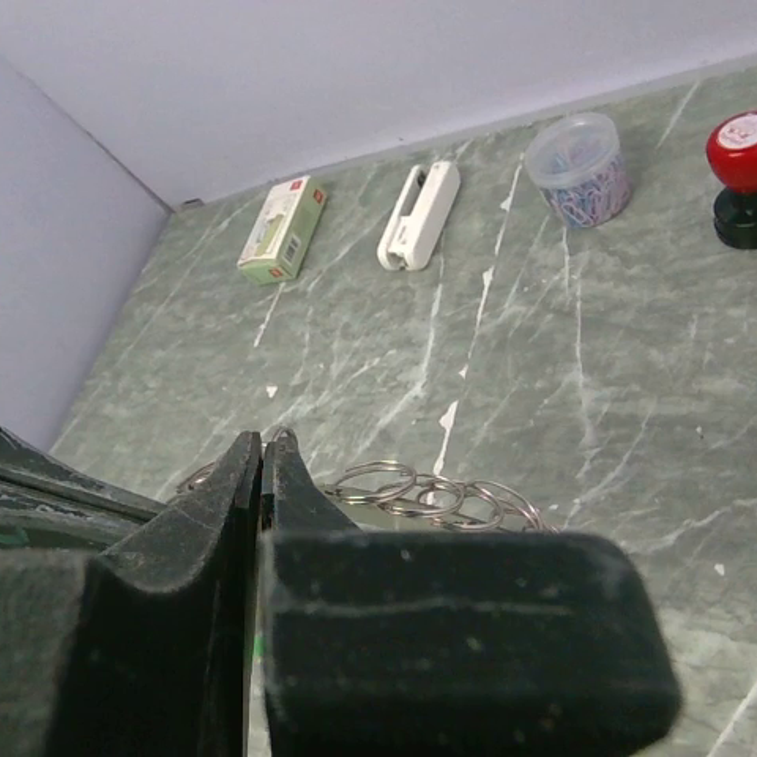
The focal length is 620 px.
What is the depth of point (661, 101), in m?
0.460
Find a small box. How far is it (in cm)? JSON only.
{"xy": [273, 253], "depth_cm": 60.1}
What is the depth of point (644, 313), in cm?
38.7
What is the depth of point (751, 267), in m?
0.361
